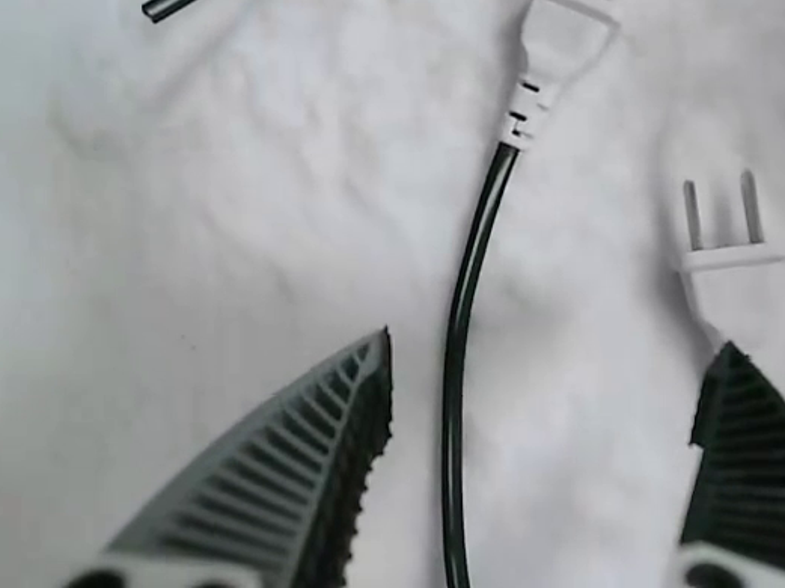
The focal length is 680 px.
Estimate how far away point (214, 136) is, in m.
0.17
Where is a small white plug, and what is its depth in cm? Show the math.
Position in the image: (726, 285)
Edges: (681, 277), (773, 248)
Size in pixels = √((773 − 681)² + (277 − 248)²) = 96 px
Actual size ≈ 2.0 cm
Distance = focal length × actual size / size in pixels = 680 × 2.0 / 96 = 14.2 cm
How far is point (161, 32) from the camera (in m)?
0.18
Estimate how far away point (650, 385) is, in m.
0.15
